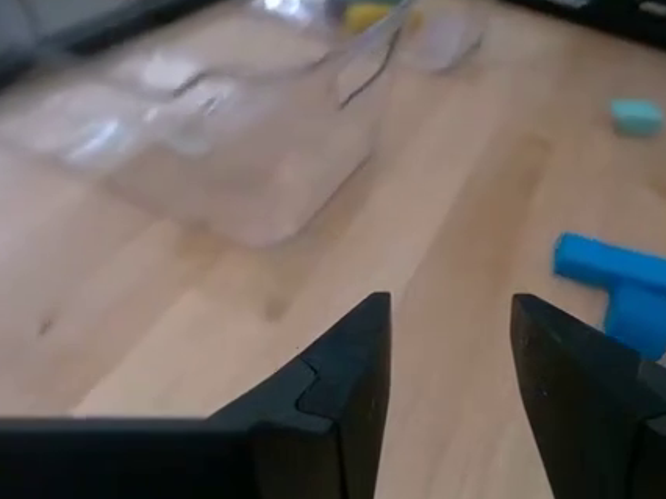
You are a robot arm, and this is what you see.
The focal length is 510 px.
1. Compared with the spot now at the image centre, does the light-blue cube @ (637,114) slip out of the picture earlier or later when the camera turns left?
earlier
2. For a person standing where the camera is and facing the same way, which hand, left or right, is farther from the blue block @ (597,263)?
left
